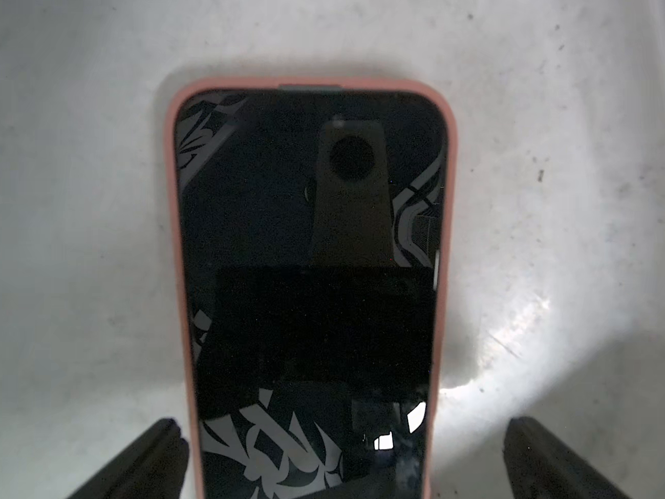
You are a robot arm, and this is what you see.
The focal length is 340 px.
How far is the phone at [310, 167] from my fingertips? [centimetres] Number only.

7.0

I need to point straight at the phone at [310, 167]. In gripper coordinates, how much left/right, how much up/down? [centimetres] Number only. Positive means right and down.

(-0.7, -6.5)

